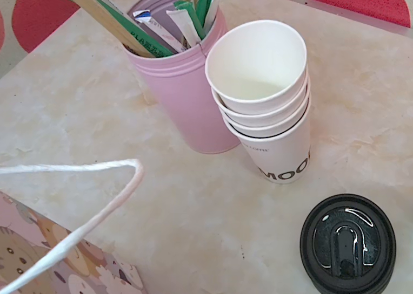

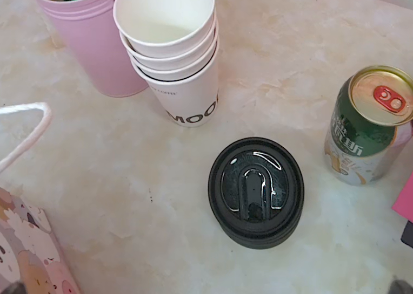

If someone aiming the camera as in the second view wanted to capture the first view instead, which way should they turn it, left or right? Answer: Left.
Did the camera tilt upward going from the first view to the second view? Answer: No.
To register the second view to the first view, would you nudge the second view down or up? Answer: Down.
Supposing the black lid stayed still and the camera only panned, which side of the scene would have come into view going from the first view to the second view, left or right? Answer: Right.
